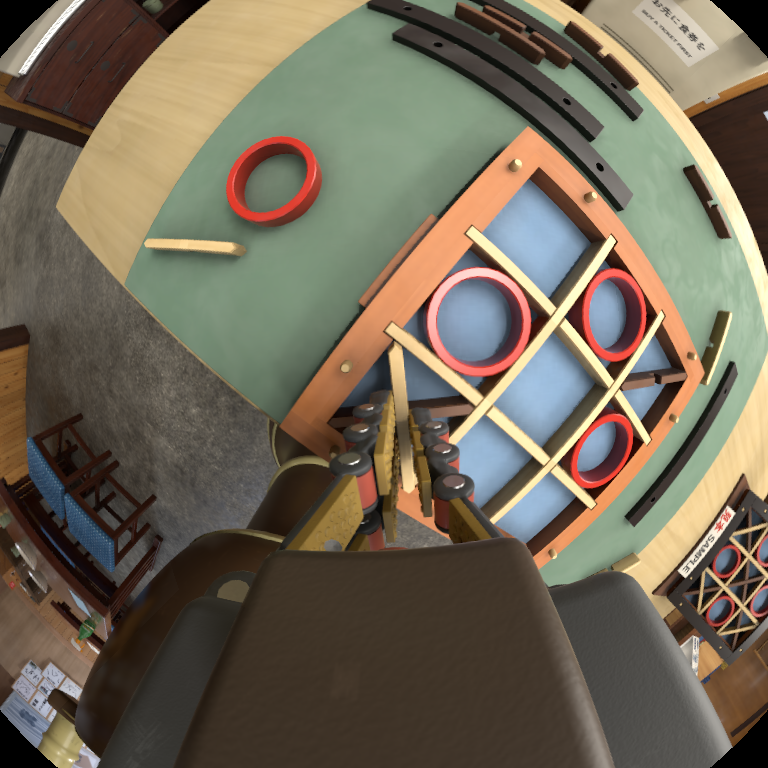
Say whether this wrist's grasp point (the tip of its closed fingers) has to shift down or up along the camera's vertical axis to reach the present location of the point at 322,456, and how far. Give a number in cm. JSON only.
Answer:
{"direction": "down", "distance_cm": 2.1}

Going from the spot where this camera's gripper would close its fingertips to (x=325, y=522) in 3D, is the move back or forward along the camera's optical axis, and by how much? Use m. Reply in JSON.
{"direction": "back", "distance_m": 0.093}

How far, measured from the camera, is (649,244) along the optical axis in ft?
0.59

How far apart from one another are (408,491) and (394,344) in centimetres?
9.5

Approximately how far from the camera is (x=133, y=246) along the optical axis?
204 mm

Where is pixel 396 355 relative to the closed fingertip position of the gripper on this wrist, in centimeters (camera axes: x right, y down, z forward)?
(-0.4, -4.5, -0.1)

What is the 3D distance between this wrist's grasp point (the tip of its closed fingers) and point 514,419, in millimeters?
100

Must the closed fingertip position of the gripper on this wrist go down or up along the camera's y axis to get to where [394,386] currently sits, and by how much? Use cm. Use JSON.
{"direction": "up", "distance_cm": 2.8}

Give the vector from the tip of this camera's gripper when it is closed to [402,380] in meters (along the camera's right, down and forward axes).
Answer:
(0.000, -0.031, 0.003)

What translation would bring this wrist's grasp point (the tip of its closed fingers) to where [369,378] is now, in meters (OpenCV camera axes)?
(-0.021, -0.033, 0.043)

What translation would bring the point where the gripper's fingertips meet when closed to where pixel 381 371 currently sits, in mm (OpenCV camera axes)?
(-12, -38, 41)

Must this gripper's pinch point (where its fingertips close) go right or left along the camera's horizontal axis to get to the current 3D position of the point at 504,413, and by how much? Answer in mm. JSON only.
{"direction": "right", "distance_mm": 79}

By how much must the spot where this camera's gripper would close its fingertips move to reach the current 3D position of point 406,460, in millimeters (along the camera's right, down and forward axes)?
(3, 18, 16)

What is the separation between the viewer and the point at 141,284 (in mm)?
203

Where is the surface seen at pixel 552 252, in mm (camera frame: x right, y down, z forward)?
(121, -94, 181)

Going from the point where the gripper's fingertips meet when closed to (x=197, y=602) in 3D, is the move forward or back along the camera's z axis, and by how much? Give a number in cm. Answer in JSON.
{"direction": "back", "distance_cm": 12.6}

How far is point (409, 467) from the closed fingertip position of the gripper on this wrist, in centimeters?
2.9

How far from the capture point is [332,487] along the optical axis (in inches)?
3.39
